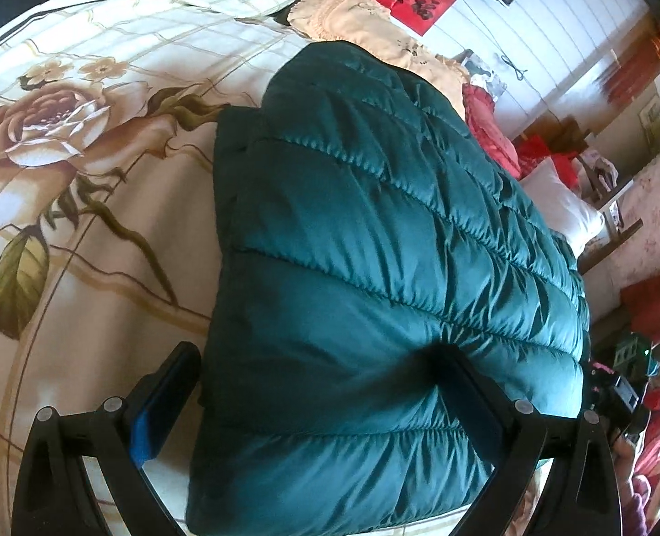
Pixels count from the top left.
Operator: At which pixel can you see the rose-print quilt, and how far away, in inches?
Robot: (91,163), 4.5 in
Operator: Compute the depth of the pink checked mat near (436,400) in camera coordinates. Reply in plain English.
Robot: I can't answer that: there isn't a pink checked mat in the photo.
